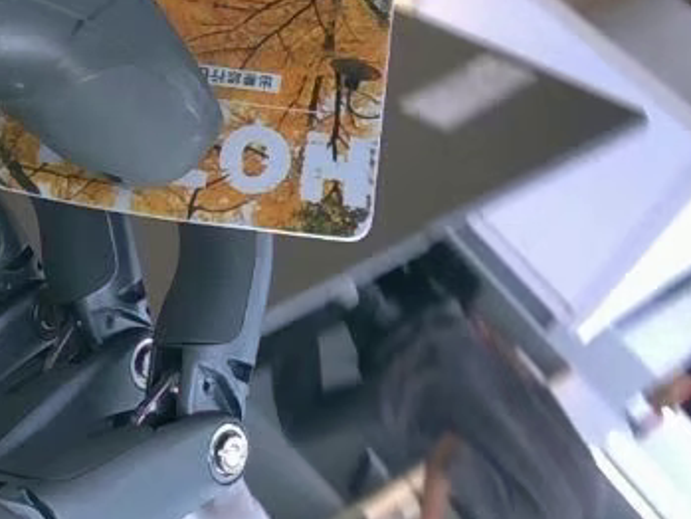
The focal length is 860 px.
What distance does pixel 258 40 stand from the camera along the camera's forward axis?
0.432ft

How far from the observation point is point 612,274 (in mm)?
644

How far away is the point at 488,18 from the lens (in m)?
0.619

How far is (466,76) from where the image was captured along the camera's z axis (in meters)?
0.430

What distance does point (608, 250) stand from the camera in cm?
63.3

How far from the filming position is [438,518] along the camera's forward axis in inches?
94.28

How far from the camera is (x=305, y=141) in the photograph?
0.435 feet

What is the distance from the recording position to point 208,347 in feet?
0.441

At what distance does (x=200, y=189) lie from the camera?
0.422ft
